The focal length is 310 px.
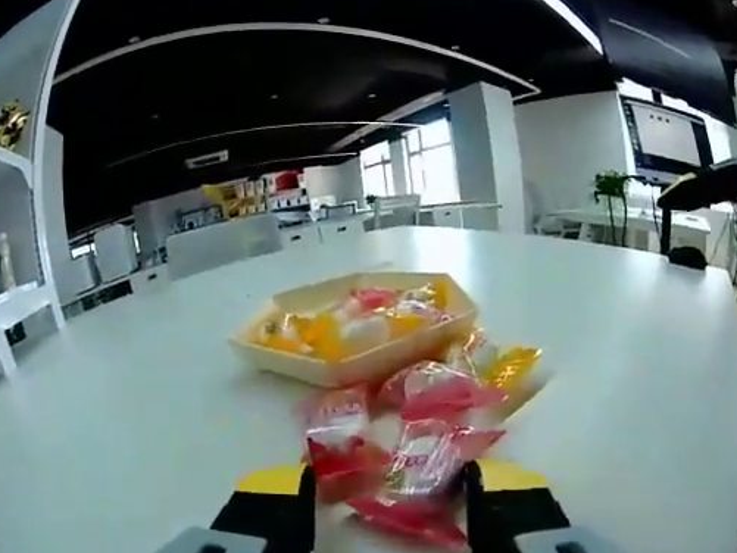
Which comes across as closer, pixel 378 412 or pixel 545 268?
pixel 378 412

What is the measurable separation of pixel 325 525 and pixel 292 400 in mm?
103

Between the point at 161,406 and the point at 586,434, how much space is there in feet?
0.95

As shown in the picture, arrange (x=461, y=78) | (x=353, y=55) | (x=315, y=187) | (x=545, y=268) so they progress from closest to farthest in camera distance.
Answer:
(x=545, y=268), (x=353, y=55), (x=461, y=78), (x=315, y=187)

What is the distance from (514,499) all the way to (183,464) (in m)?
0.17

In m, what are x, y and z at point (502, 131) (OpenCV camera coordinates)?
(1.790, -2.061, 3.689)

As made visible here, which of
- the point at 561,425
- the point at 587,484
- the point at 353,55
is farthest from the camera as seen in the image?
the point at 353,55

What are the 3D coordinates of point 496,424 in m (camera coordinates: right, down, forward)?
(0.067, 0.076, 0.139)

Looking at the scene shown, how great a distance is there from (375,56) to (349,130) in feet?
7.96

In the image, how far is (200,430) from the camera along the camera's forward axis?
0.16 metres

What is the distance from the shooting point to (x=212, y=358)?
0.27 meters

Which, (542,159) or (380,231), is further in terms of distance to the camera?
(542,159)

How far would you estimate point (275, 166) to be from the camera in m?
6.23

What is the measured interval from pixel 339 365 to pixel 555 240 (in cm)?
67.0

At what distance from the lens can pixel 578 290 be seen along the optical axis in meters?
0.31

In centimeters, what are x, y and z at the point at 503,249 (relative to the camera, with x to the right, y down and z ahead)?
(27.0, -6.0, 58.3)

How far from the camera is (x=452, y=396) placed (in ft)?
0.43

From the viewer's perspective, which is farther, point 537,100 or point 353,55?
point 537,100

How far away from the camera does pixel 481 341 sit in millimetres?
185

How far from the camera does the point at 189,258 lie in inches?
38.24

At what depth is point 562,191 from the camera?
151.85 inches

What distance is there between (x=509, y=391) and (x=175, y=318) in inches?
19.24

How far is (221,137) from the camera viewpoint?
15.691 ft
